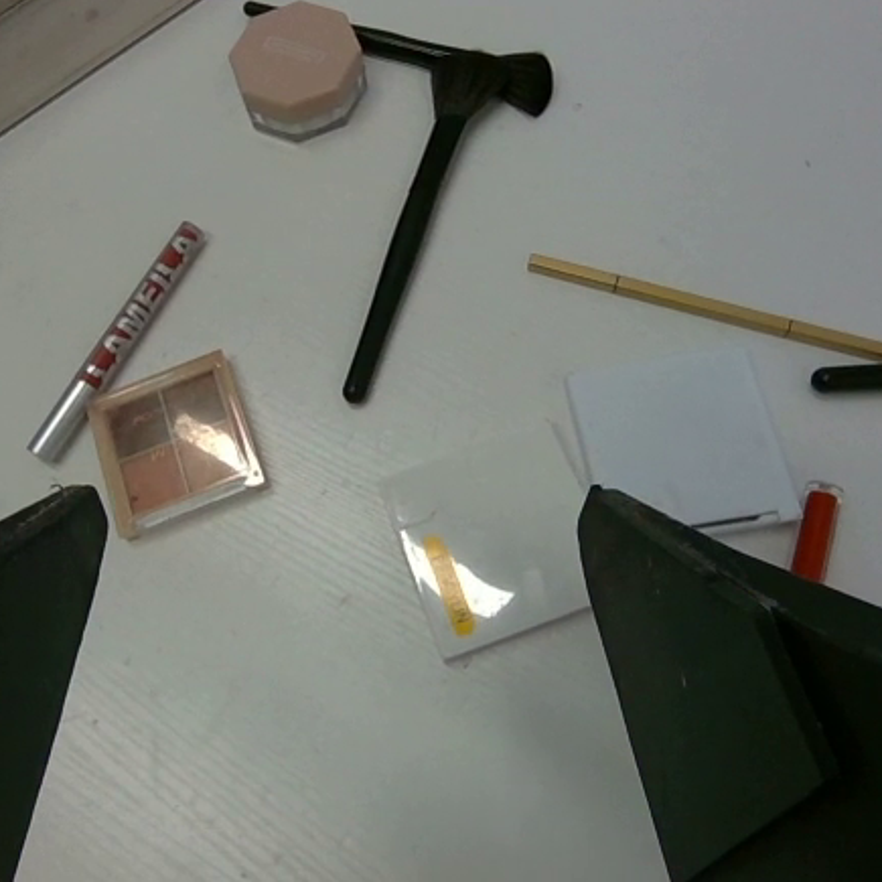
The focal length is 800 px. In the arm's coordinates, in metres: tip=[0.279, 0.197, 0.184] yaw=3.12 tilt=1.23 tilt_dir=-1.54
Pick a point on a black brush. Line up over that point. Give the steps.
Black brush: pixel (424, 213)
Where the gripper would land: (405, 611)
Offset right in the image ≈ 0.015 m
Offset up in the image ≈ 0.179 m
Image right, in the arm's axes = (cos(yaw), sin(yaw)) = (cos(3.12), sin(3.12)) = (-1.000, 0.022)
Image up, in the arm's axes = (-sin(yaw), cos(yaw)) = (-0.022, -1.000)
Move = offset right · image right + offset up · image up = 0.015 · (-1.000, 0.022) + 0.179 · (-0.022, -1.000) = (-0.019, -0.179) m
Target = tip + move = (0.279, 0.197) + (-0.019, -0.179) = (0.260, 0.018) m
Length of the move = √((-0.019)² + (-0.179)²) = 0.180 m
Lined up before the move (within 0.02 m)? 0.180 ≥ 0.02, so no
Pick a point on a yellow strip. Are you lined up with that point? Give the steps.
Yellow strip: pixel (451, 586)
Where the gripper would land: (405, 611)
Offset right in the image ≈ 0.019 m
Offset up in the image ≈ 0.008 m
Image right, in the arm's axes = (cos(yaw), sin(yaw)) = (cos(3.12), sin(3.12)) = (-1.000, 0.022)
Image up, in the arm's axes = (-sin(yaw), cos(yaw)) = (-0.022, -1.000)
Move = offset right · image right + offset up · image up = 0.019 · (-1.000, 0.022) + 0.008 · (-0.022, -1.000) = (-0.019, -0.008) m
Target = tip + move = (0.279, 0.197) + (-0.019, -0.008) = (0.260, 0.189) m
Length of the move = √((-0.019)² + (-0.008)²) = 0.021 m
Lined up (within 0.02 m)? 0.021 ≥ 0.02, so no
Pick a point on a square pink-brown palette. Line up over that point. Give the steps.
Square pink-brown palette: pixel (177, 443)
Where the gripper would land: (405, 611)
Offset right in the image ≈ -0.099 m
Offset up in the image ≈ 0.074 m
Image right, in the arm's axes = (cos(yaw), sin(yaw)) = (cos(3.12), sin(3.12)) = (-1.000, 0.022)
Image up, in the arm's axes = (-sin(yaw), cos(yaw)) = (-0.022, -1.000)
Move = offset right · image right + offset up · image up = -0.099 · (-1.000, 0.022) + 0.074 · (-0.022, -1.000) = (0.097, -0.076) m
Target = tip + move = (0.279, 0.197) + (0.097, -0.076) = (0.376, 0.121) m
Length of the move = √(0.097² + (-0.076)²) = 0.123 m
Lined up before the move (within 0.02 m)? 0.123 ≥ 0.02, so no
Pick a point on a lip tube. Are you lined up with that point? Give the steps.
Lip tube: pixel (116, 339)
Where the gripper would land: (405, 611)
Offset right in the image ≈ -0.131 m
Offset up in the image ≈ 0.124 m
Image right, in the arm's axes = (cos(yaw), sin(yaw)) = (cos(3.12), sin(3.12)) = (-1.000, 0.022)
Image up, in the arm's axes = (-sin(yaw), cos(yaw)) = (-0.022, -1.000)
Move = offset right · image right + offset up · image up = -0.131 · (-1.000, 0.022) + 0.124 · (-0.022, -1.000) = (0.128, -0.127) m
Target = tip + move = (0.279, 0.197) + (0.128, -0.127) = (0.407, 0.070) m
Length of the move = √(0.128² + (-0.127)²) = 0.180 m
Lined up (within 0.02 m)? 0.180 ≥ 0.02, so no
